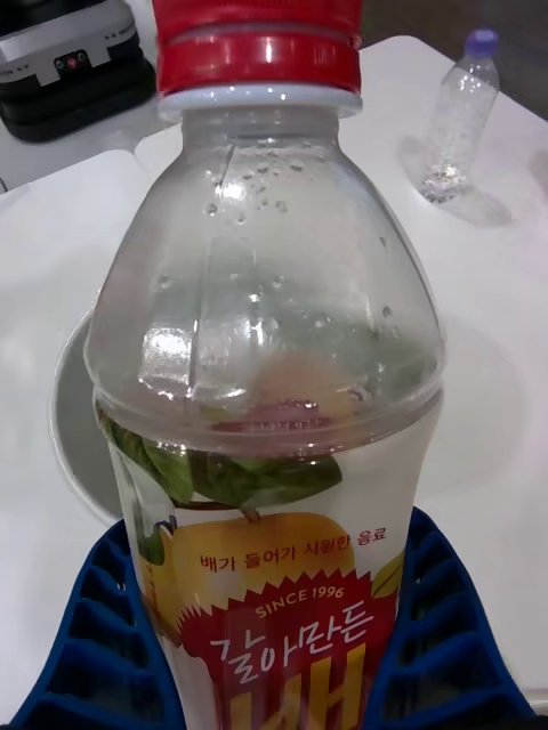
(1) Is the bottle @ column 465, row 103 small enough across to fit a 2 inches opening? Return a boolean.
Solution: false
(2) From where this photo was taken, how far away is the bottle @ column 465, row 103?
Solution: It's roughly 52.0 centimetres from the lens.
